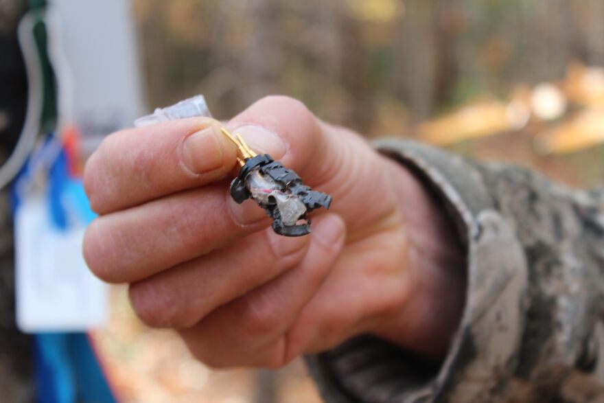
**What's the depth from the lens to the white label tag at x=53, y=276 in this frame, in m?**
Around 0.569 m

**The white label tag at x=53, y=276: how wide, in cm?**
Around 4.4 cm

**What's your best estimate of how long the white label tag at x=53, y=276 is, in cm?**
Around 8.5 cm

